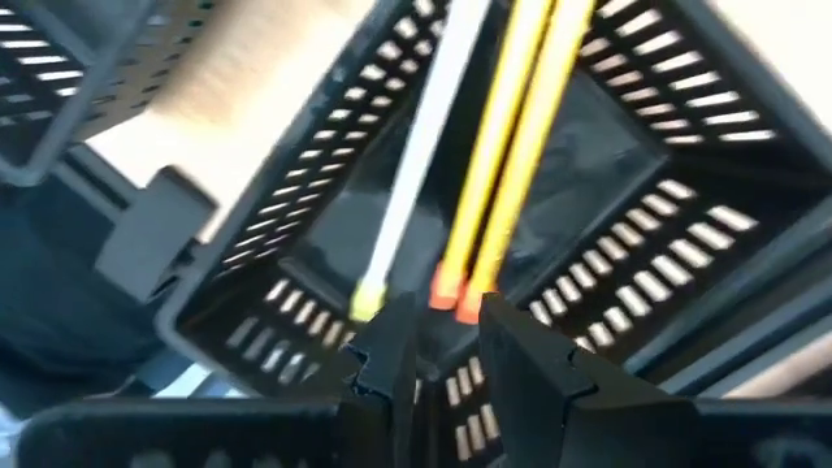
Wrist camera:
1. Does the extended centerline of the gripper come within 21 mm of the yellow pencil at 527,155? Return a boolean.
false
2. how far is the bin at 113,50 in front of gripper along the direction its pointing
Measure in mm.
approximately 18 mm
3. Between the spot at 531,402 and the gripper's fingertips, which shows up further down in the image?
the spot at 531,402
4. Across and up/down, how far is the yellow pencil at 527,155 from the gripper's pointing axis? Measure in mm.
20 mm right and 36 mm up
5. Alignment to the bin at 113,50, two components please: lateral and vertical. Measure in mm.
85 mm left and 63 mm up
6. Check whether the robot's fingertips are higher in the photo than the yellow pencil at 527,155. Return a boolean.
false
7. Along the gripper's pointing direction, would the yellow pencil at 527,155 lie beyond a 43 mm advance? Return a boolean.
false
